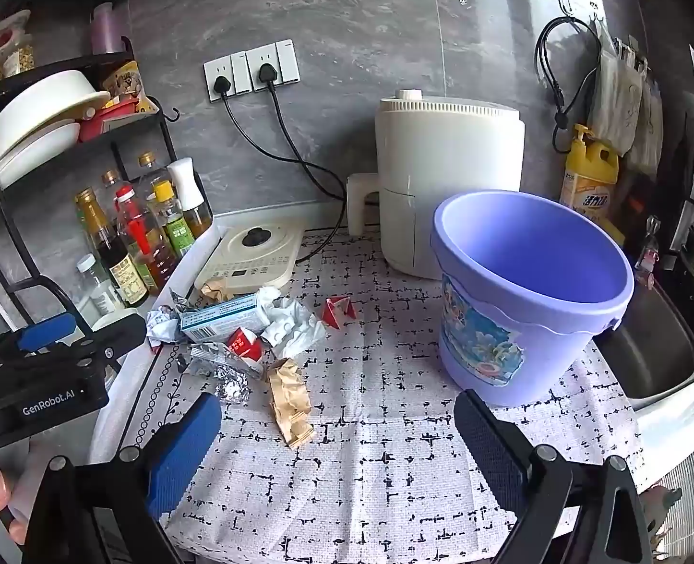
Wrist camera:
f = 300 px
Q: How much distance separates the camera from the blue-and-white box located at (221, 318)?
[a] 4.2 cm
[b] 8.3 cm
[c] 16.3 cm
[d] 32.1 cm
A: [d]
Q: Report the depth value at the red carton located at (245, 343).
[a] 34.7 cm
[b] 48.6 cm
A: [a]
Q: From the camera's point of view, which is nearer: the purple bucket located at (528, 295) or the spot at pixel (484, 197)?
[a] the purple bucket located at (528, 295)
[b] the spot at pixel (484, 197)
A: [a]
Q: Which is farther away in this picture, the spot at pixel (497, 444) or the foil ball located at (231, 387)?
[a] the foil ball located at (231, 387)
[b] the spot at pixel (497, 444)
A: [a]
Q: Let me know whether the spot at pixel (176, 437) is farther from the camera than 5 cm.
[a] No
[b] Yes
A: [b]
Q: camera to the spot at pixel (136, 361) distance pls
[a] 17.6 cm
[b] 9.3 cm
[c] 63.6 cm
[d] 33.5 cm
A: [d]
